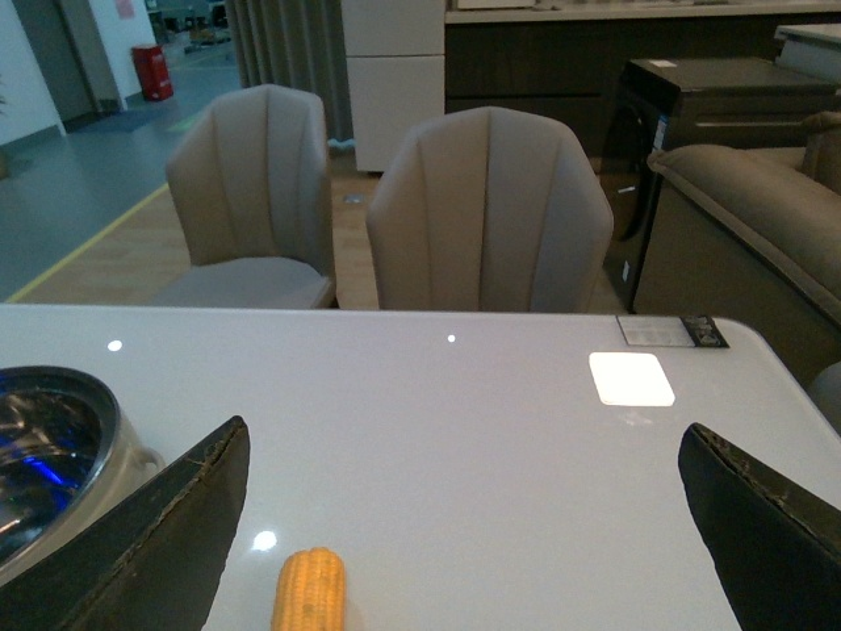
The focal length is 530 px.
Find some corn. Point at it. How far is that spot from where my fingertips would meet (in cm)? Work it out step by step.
Where the fingertips would meet: at (461, 439), depth ~ 10.0 cm
Corn: at (310, 584), depth ~ 37.6 cm
Ahead = object depth - fingertip depth = 37.6 - 10.0 = 27.6 cm
Right of the fingertips ~ -8.7 cm
Down from the fingertips ~ 16.7 cm
Distance = sqrt(ahead**2 + right**2 + down**2) = sqrt(27.6**2 + (-8.7)**2 + 16.7**2) = 33.4 cm
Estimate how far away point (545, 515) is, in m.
0.501
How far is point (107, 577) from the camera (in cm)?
6.2
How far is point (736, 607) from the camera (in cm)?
8.5
